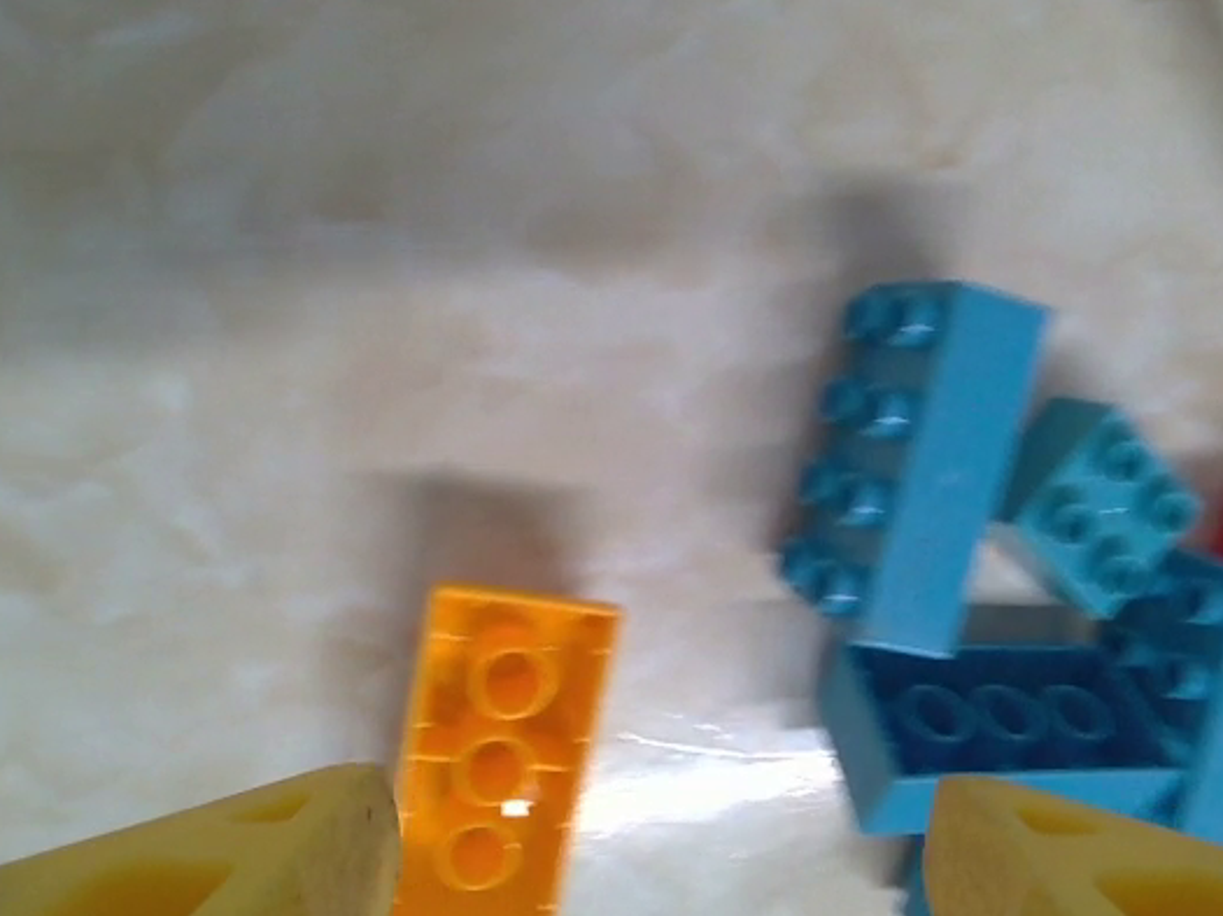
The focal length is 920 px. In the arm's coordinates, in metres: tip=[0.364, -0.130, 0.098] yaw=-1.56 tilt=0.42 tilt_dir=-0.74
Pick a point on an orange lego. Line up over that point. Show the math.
Orange lego: at (499, 793)
Where the gripper would land: (554, 626)
Error right in the image ~ -0.010 m
Error up in the image ~ -0.027 m
Image right, in the arm's axes = (cos(yaw), sin(yaw)) = (cos(-1.56), sin(-1.56)) = (0.011, -1.000)
Image up, in the arm's axes = (-sin(yaw), cos(yaw)) = (1.000, 0.011)
Move = error right * image right + error up * image up = -0.010 * (0.011, -1.000) + (-0.027) * (1.000, 0.011) = (-0.027, 0.010) m
Target = tip + move = (0.364, -0.130) + (-0.027, 0.010) = (0.337, -0.120) m
Length of the move = sqrt((-0.027)**2 + 0.010**2) = 0.029 m
Lined up before the move (within 0.02 m)? 0.029 >= 0.02, so no
